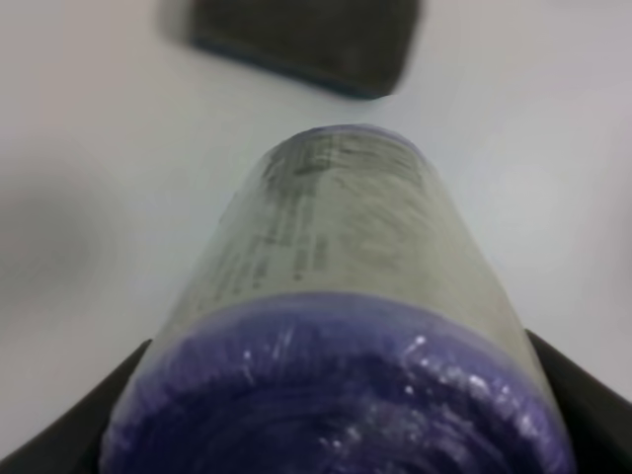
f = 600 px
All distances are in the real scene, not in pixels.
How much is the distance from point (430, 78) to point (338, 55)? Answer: 63 millimeters.
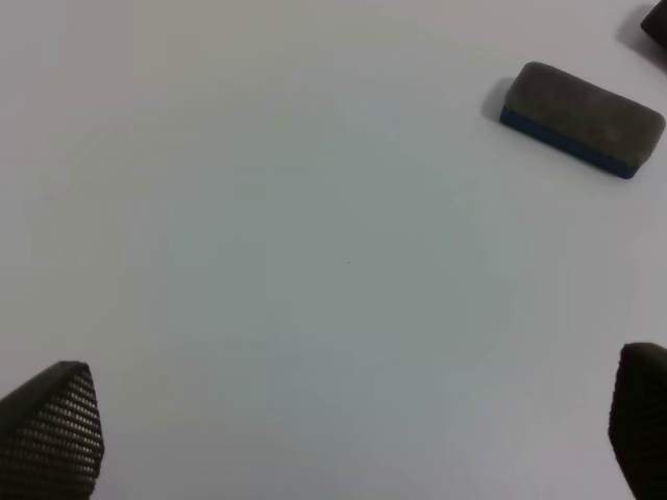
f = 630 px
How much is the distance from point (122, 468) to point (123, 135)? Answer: 241 millimeters.
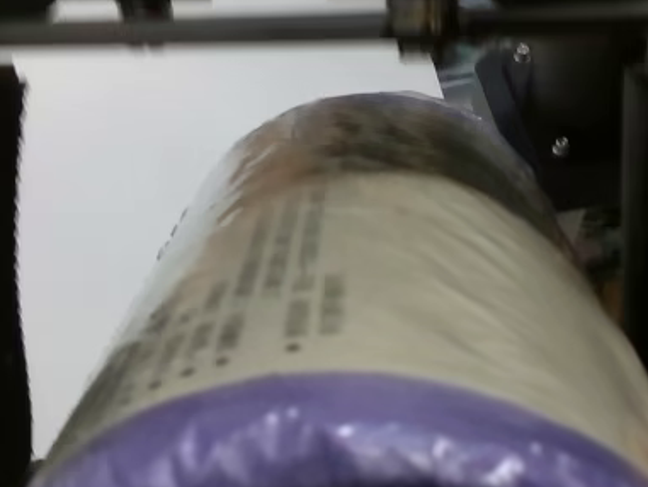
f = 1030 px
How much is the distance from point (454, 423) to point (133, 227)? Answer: 470 millimeters.
